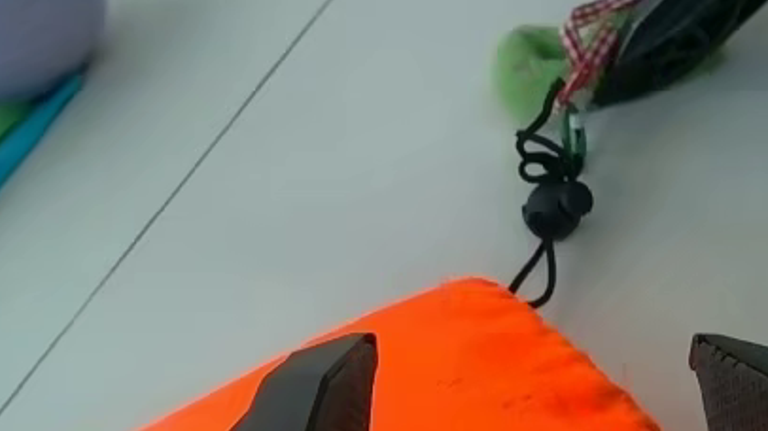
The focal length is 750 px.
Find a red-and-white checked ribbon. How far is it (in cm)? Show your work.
Position in the image: (594, 17)
Endpoints: (562, 27), (611, 54)
Size in pixels = √((611 - 562)² + (54 - 27)²) = 56 px
Real size ≈ 1.7 cm
Distance from the camera = focal length × real size / size in pixels = 750 × 1.7 / 56 = 22.8 cm
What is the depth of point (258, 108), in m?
0.329
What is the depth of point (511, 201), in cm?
22.9
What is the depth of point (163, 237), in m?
0.294
